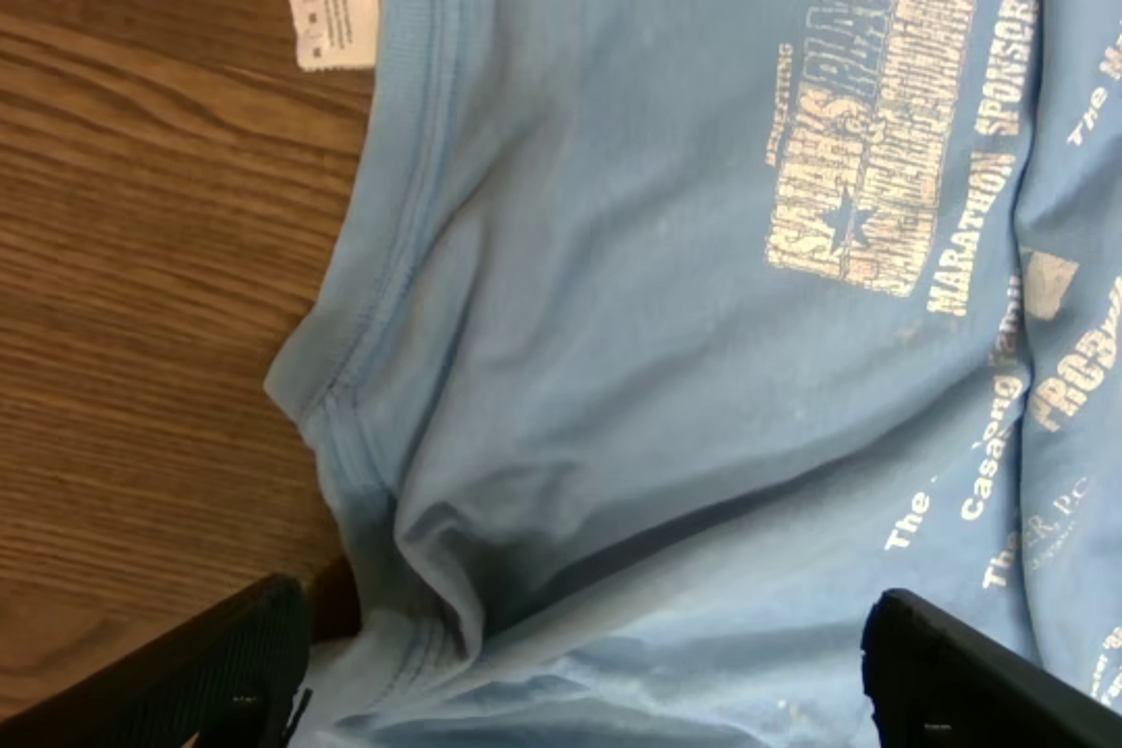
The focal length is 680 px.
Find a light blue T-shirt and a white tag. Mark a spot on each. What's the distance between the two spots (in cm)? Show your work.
Light blue T-shirt: pixel (771, 343), depth ≈ 20.8 cm
White tag: pixel (337, 42), depth ≈ 17.9 cm
Gap across the image ≈ 14.7 cm
Depth gap = 20.8 − 17.9 = 2.9 cm
Straight-line distance = √(gap across the image² + depth gap²) = √(14.7² + 2.9²) = 15.0 cm
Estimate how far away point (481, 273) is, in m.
0.194
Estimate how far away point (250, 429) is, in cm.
19.6
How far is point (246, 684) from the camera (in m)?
0.080
